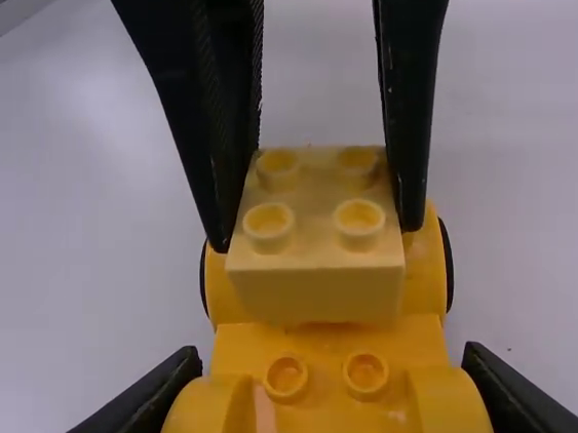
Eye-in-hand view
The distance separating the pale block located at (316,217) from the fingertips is 3.8 centimetres.
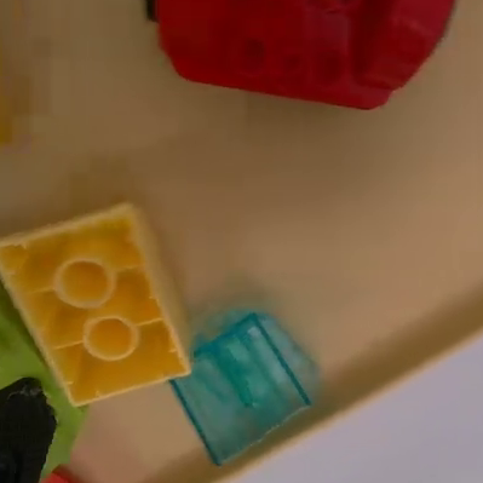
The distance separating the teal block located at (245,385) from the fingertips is 4.0 centimetres.
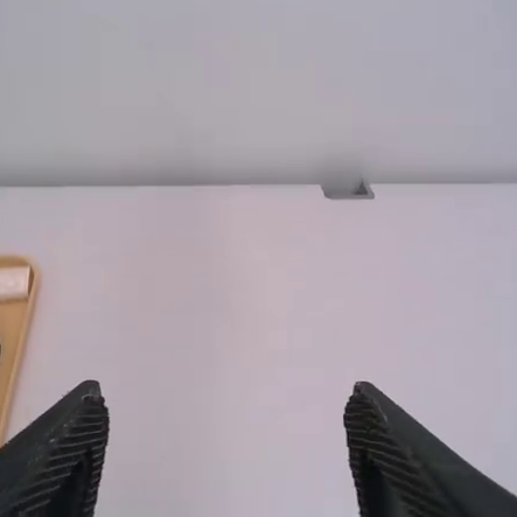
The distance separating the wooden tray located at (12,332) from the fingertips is 36.1 centimetres.
